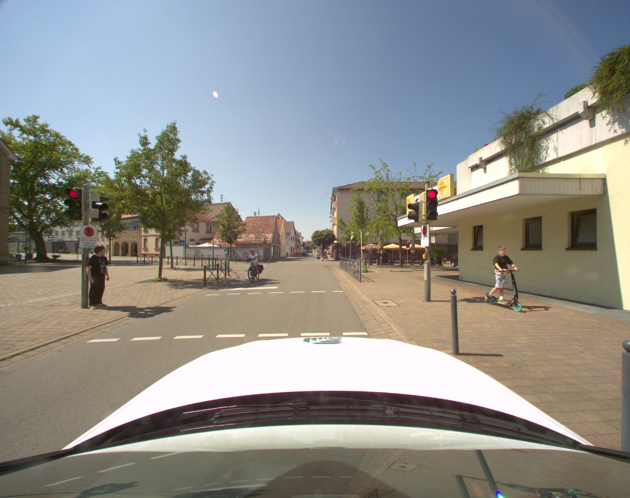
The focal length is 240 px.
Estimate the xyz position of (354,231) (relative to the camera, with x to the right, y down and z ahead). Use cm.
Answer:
(358, -167, 2407)

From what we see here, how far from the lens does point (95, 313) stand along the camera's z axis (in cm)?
588

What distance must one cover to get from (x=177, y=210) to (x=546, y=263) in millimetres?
13719

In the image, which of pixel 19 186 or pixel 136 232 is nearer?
pixel 19 186

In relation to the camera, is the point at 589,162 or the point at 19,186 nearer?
the point at 589,162

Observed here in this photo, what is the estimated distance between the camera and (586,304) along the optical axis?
219 inches

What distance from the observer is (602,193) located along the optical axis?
18.4 ft

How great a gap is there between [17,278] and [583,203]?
23405 millimetres

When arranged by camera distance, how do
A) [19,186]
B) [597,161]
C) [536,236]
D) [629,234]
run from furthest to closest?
[19,186]
[536,236]
[597,161]
[629,234]

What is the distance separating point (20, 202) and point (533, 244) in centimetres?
4876

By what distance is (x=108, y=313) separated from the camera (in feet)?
19.1

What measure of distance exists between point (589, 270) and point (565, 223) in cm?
134

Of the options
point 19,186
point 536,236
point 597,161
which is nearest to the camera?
point 597,161

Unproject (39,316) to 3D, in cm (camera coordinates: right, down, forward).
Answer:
(-654, 160, 550)

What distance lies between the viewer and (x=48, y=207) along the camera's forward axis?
31.6 metres

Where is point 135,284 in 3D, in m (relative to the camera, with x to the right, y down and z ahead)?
(-8.42, 1.68, 10.77)

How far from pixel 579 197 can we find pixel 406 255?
35.1 m

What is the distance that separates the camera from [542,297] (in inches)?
255

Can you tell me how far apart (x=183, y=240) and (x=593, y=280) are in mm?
41620

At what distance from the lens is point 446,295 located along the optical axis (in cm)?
702

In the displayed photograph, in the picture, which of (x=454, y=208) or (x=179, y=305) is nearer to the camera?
(x=179, y=305)

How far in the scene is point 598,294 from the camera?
18.6 ft

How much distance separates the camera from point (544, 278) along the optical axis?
22.8ft
